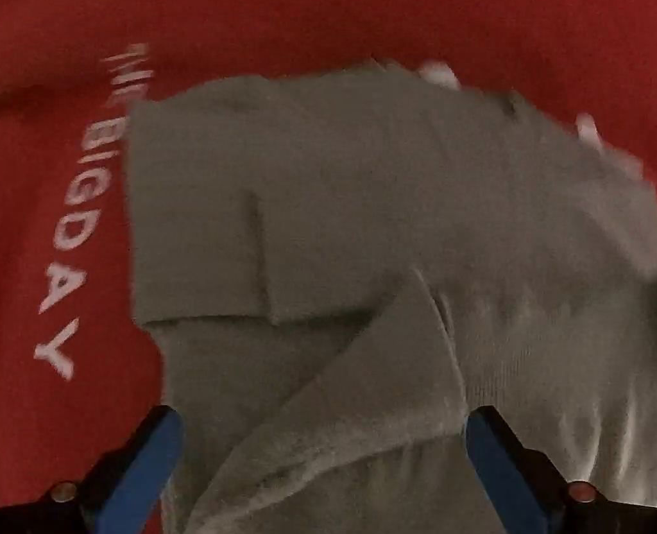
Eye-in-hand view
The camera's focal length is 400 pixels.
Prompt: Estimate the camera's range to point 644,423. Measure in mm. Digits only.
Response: 192

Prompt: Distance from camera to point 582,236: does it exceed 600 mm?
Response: no

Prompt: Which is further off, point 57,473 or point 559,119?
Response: point 559,119

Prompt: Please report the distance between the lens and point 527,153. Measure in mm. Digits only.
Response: 282

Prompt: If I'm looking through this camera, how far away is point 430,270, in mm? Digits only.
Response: 208

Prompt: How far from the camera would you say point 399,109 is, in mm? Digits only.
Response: 268

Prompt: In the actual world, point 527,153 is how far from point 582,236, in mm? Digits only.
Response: 79

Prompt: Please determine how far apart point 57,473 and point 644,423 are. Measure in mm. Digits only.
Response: 359

